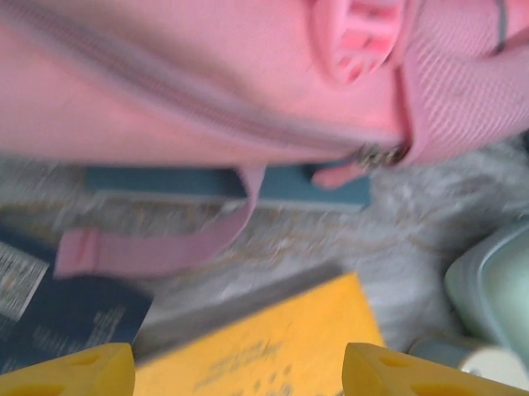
If the yellow book seen at <256, 367> and the teal slab seen at <173, 183> were swept leftward together in the camera's view, which of the teal slab seen at <173, 183> or the yellow book seen at <256, 367> would be at the back, liable to be bumped from behind?
the yellow book
Starting at the middle of the photo, does the path to the mint case seen at <491, 286> head towards or away from the left border?
away from
Tallying items from right to left across the image, does the teal slab seen at <173, 183> get tallied before the yellow book seen at <256, 367>?
no
A graduated filter darkens the photo progressively toward its bottom edge. Which of the yellow book seen at <256, 367> or the teal slab seen at <173, 183> gets darkened more?
the yellow book
